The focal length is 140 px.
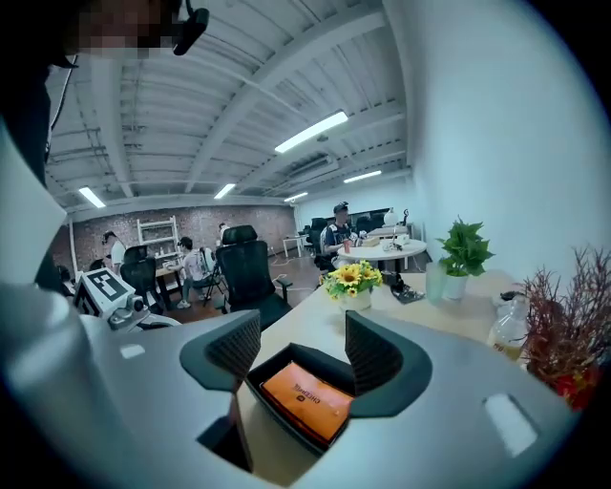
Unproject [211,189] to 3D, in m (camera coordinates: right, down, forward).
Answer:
(-3.083, -1.678, 4.104)

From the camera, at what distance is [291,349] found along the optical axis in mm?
266

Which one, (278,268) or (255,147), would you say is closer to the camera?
(255,147)

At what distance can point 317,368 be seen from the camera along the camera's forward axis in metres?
0.216

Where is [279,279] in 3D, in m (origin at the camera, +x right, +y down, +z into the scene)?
(-0.238, 0.367, 1.301)

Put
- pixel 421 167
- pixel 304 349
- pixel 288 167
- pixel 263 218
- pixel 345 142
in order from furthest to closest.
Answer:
1. pixel 263 218
2. pixel 288 167
3. pixel 345 142
4. pixel 421 167
5. pixel 304 349

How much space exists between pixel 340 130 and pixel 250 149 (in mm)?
2009

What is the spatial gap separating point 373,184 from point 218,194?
534.0 cm

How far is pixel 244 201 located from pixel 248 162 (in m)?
1.976

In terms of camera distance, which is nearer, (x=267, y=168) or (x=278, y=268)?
(x=267, y=168)

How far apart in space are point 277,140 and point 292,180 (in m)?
1.745

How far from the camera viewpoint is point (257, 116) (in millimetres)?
1913

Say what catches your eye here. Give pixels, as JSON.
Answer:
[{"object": "pack", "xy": [307, 399]}]

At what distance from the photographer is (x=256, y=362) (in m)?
0.317

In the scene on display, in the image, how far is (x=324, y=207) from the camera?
5713 mm

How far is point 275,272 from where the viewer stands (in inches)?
152.30

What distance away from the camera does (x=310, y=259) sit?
15.806 feet

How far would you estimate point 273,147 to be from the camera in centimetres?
297.8
